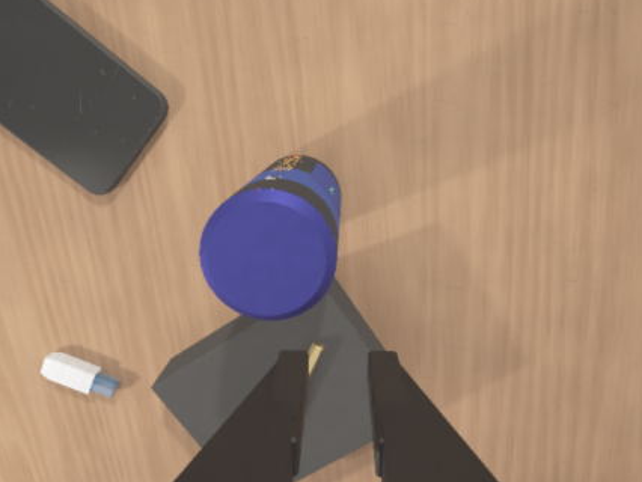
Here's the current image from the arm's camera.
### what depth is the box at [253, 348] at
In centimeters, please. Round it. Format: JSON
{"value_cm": 30}

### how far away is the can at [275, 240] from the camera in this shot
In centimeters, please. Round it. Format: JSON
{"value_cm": 19}

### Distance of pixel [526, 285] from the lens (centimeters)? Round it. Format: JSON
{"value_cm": 32}

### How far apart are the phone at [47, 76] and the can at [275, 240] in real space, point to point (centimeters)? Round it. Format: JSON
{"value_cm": 21}

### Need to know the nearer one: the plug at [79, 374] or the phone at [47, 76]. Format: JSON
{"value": "phone"}

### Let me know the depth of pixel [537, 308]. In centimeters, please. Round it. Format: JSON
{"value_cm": 33}

